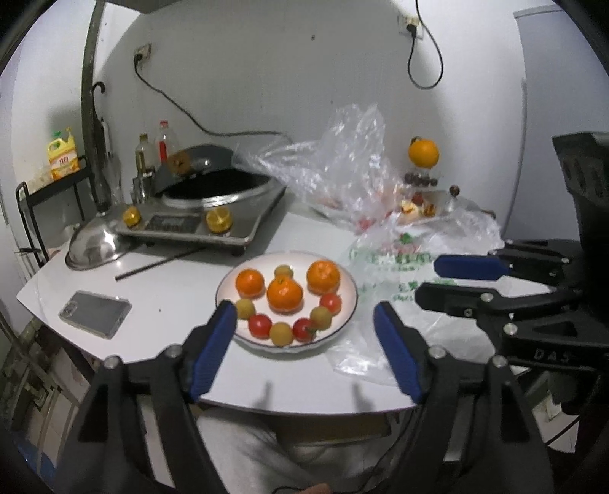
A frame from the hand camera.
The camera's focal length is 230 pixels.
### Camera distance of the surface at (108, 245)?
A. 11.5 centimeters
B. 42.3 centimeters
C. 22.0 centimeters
B. 42.3 centimeters

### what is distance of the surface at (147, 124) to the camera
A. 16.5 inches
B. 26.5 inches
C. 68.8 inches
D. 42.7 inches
B. 26.5 inches

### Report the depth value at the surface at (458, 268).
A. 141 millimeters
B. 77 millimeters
A. 141 millimeters

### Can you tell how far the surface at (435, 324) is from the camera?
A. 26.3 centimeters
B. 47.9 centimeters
A. 26.3 centimeters

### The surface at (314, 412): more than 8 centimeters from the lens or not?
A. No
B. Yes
B. Yes

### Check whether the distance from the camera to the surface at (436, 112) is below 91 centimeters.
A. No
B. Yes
B. Yes

